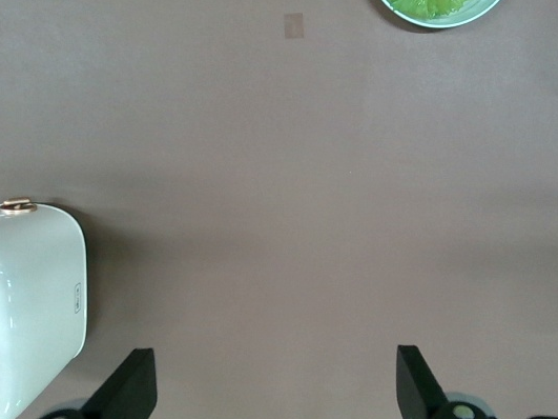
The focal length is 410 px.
Please report the distance between the lens and the point at (106,178). (Unit: centimeters) 55.9cm
Estimate how far from the lens the point at (28,342) is. (Unit: centimeters) 46.3cm
quick check: the point at (280,86) or the point at (537,351) closer to cam? The point at (280,86)
